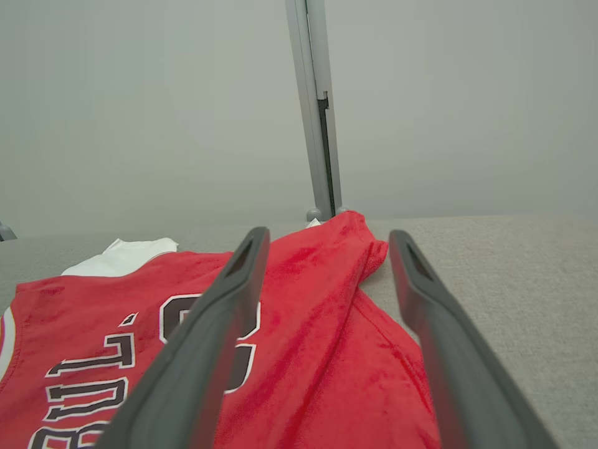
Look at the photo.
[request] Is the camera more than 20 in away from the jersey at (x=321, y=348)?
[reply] No.
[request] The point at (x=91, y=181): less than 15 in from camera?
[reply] No.
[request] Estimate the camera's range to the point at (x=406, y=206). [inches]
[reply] 26.3 in.
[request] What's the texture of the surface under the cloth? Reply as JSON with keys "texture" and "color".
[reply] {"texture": "finely speckled", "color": "grey"}
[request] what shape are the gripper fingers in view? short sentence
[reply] They're long and straight with rounded tips, narrowing toward the far end.
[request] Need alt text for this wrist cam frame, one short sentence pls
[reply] A red garment with white and black lettering lies on a grey surface, seen between two gripper fingers.
